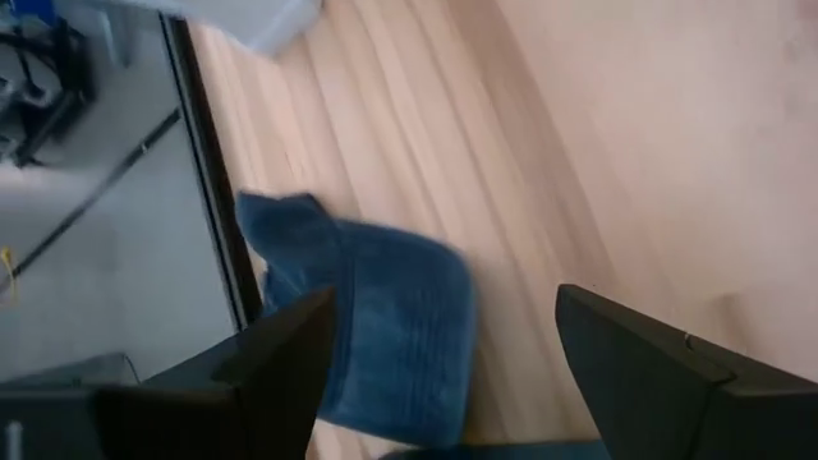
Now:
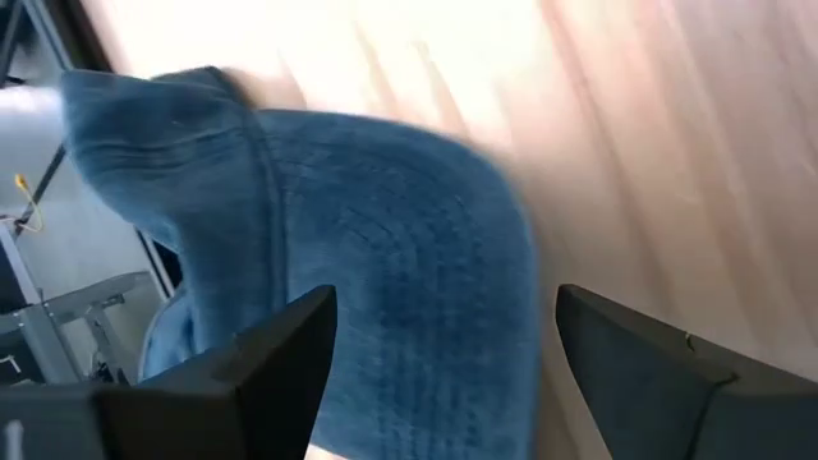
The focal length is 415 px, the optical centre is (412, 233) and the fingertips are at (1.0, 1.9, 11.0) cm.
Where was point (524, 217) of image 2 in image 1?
[472, 287]
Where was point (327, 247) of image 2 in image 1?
[378, 291]
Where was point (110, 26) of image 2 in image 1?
[233, 150]
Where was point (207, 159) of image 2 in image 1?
[313, 239]
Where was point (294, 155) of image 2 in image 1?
[359, 241]
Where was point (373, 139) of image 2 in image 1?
[400, 241]
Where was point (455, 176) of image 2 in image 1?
[440, 261]
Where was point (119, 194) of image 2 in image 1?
[276, 252]
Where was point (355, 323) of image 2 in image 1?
[390, 322]
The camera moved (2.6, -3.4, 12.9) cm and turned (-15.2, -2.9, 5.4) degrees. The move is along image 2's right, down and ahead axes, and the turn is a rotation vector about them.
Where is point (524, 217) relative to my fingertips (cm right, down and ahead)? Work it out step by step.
Match in image 1: (472, 287)
Lens distortion: small
Without the rotation = (472, 287) rotated by (15.2, 2.9, -5.4) degrees = (494, 169)
Disparity in y = 169 − 217 = -48 px
Pixels from centre = 169 − 233 = -64 px
Depth = (focal length × move down − pixels from centre × move ahead) / disparity = (415 × (-3.4) − (-64) × 12.9) / (-48) = (-1411 − (-825.6)) / (-48) = -585.4 / (-48) = 12.2 cm
Right of the camera = (x − centre x) × depth / focal length = (524 − 412) × 12.2 / 415 = 3.3 cm
Down from the camera = (y − centre y) × depth / focal length = (217 − 233) × 12.2 / 415 = -0.5 cm
From the fingertips = (right, down, depth) − fingertips = (3.3, -0.5, 12.2) − (1.0, 1.9, 11.0) = (2.3, -2.4, 1.2) cm
Between the fingers? no
